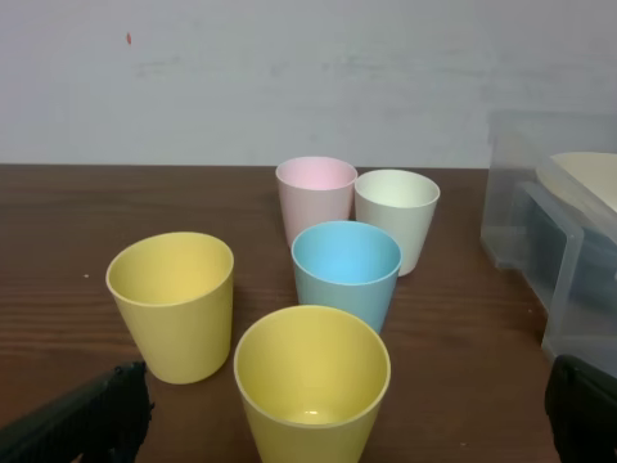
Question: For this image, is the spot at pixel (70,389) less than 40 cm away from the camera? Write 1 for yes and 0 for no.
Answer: 1

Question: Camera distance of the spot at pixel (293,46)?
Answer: Around 51.7 cm

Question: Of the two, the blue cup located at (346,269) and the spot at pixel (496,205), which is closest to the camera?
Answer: The blue cup located at (346,269)

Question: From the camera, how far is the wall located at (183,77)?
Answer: Around 54.1 cm

